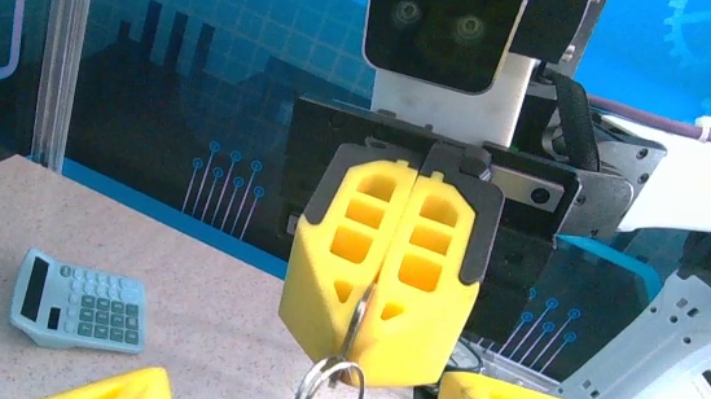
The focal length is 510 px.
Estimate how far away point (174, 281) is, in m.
0.695
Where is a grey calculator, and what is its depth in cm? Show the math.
Position in the image: (67, 305)
Opposite edges: (14, 290), (144, 329)
Apparent size = √((144 − 14)² + (329 − 290)²) = 136 px
True size ≈ 14.3 cm
Distance from the camera = focal length × true size ÷ apparent size = 510 × 14.3 ÷ 136 = 53.6 cm
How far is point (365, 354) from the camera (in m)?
0.117
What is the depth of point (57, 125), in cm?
82.3
